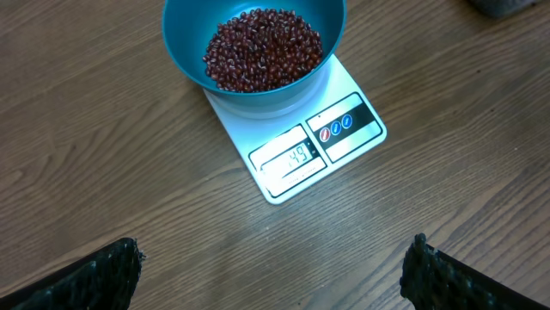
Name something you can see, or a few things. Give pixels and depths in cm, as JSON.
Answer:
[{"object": "beans", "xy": [261, 47], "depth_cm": 29.6}, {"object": "blue bowl", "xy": [186, 52], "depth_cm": 28.2}, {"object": "wooden table", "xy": [94, 137], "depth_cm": 34.7}, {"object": "white scale", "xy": [349, 141], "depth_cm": 30.6}]

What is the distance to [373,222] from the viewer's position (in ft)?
0.977

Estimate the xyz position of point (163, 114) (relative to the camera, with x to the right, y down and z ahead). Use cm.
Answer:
(-14.1, -5.1, 34.8)

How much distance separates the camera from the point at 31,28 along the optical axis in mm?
400

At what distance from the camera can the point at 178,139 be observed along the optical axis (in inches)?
13.32

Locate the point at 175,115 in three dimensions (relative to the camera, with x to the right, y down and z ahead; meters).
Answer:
(-0.125, -0.050, 0.347)

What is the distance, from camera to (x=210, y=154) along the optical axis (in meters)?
0.330

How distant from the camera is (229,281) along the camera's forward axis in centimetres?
29.3

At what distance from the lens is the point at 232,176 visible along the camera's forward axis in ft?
1.055

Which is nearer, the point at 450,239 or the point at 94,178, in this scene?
the point at 450,239

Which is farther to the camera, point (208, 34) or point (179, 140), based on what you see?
point (179, 140)

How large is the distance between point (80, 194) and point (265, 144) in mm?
229

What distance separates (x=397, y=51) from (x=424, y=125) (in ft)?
0.332

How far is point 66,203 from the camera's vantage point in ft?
1.072

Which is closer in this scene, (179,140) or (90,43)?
(179,140)

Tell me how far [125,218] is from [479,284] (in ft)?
1.107

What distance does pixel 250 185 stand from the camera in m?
0.317

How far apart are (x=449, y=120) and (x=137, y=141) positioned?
1.221ft
